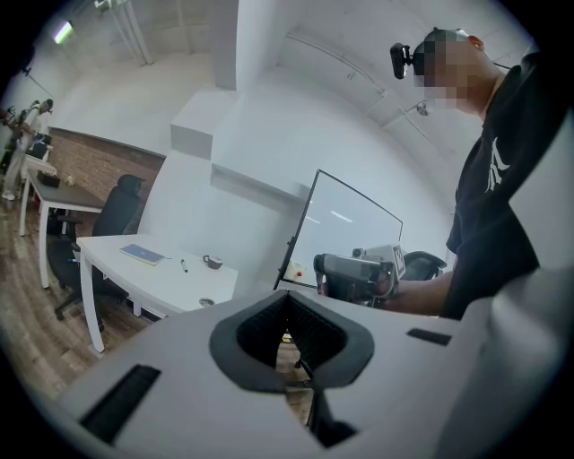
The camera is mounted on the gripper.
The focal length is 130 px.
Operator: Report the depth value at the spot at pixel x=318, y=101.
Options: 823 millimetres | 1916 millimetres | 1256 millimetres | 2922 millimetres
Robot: 1256 millimetres
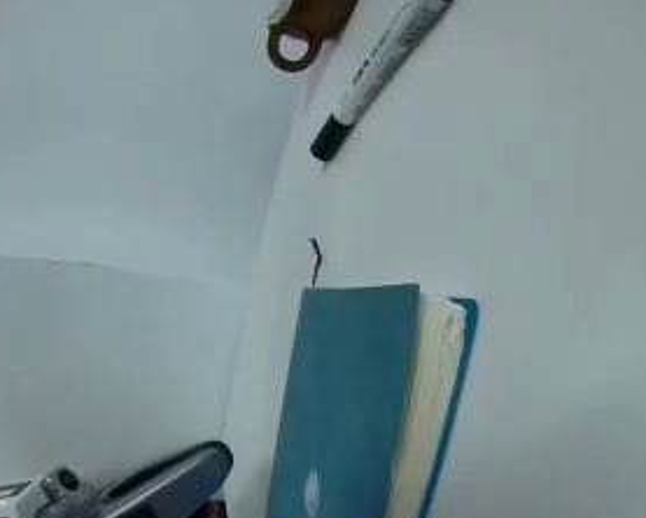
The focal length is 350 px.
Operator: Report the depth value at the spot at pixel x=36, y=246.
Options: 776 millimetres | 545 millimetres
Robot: 545 millimetres
